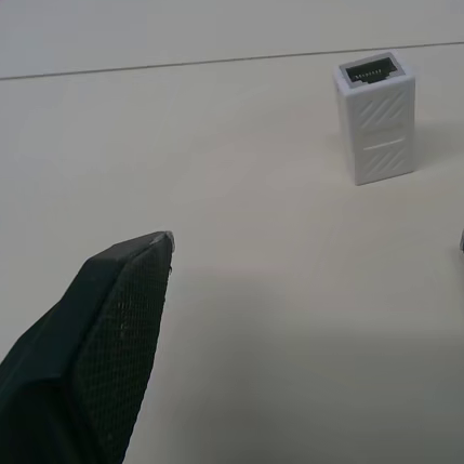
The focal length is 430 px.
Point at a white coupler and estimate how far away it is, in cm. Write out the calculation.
Location: (378, 117)
Opposite edges: (370, 56), (394, 176)
Size in the image = sqrt((394 - 370)^2 + (176 - 56)^2) = 122 px
Physical size: about 4.1 cm
Distance = focal length * physical size / size in the image = 430 * 4.1 / 122 = 14.5 cm
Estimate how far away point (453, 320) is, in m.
0.10
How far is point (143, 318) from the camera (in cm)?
7.9
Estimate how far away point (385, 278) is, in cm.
11.9
